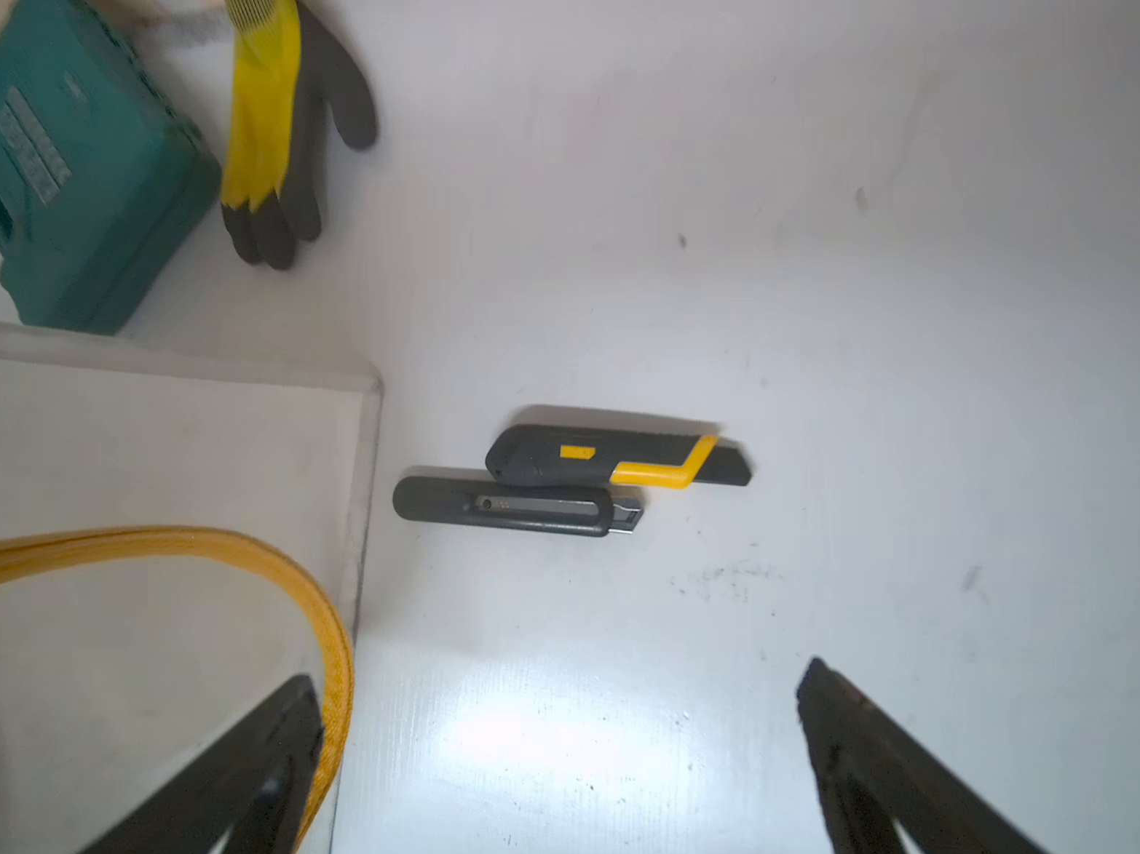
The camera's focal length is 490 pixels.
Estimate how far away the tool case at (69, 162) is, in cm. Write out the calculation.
True size ≈ 18.6 cm
Edge pixels: (0, 260), (142, 62)
Apparent size = √((142 - 0)² + (260 - 62)²) = 244 px
Distance = focal length · true size / apparent size = 490 · 18.6 / 244 = 37.4 cm
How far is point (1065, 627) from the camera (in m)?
0.23
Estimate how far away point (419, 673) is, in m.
0.32
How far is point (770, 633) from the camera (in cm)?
26.6
